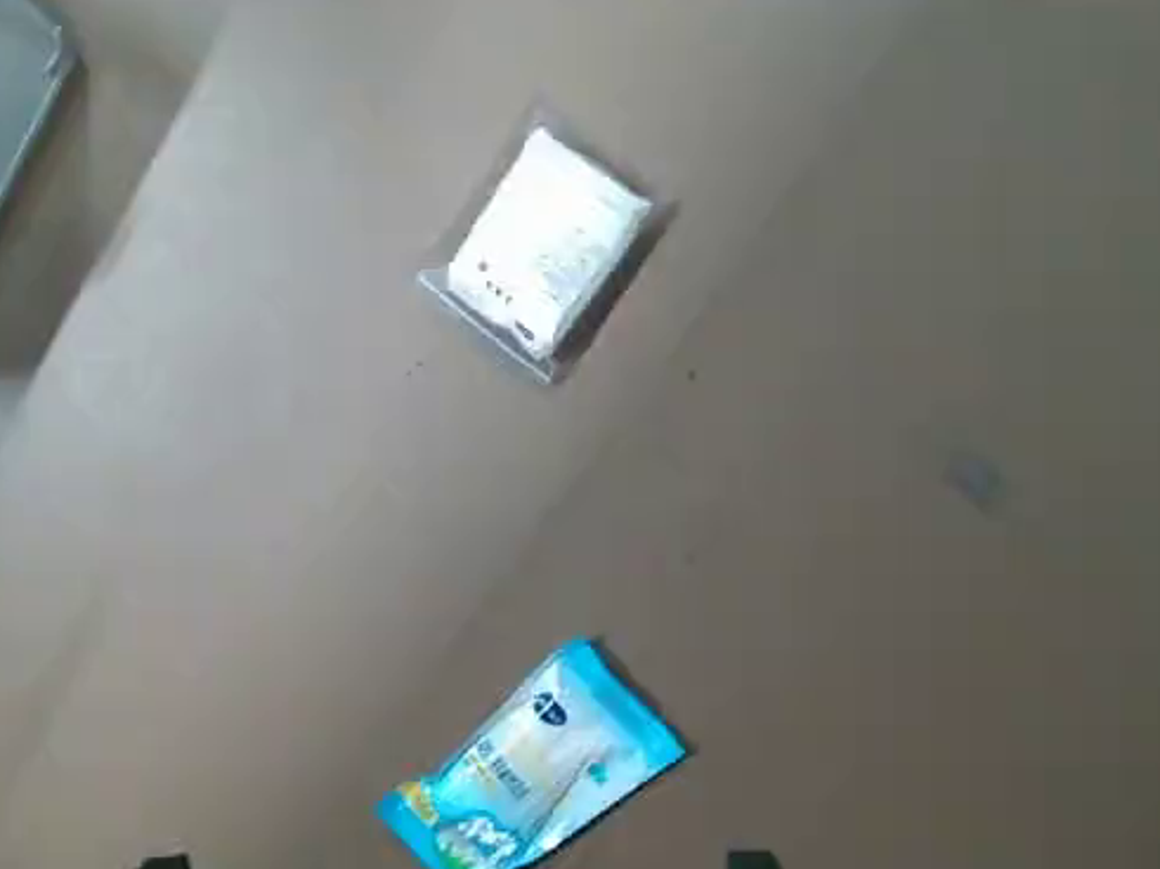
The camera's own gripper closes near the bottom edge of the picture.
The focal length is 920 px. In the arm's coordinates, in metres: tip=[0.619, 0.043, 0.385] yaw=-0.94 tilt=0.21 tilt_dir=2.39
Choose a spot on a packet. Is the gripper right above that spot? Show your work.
Packet: at (570, 742)
Where the gripper would land: (641, 534)
Error right in the image ≈ -0.039 m
Error up in the image ≈ -0.126 m
Image right, in the arm's axes = (cos(yaw), sin(yaw)) = (cos(-0.94), sin(-0.94)) = (0.590, -0.808)
Image up, in the arm's axes = (-sin(yaw), cos(yaw)) = (0.808, 0.590)
Move = error right × image right + error up × image up = -0.039 × (0.590, -0.808) + (-0.126) × (0.808, 0.590) = (-0.125, -0.043) m
Target = tip + move = (0.619, 0.043) + (-0.125, -0.043) = (0.494, 0.000) m
Length of the move = √((-0.125)² + (-0.043)²) = 0.132 m
Lined up (within 0.02 m)? 0.132 ≥ 0.02, so no
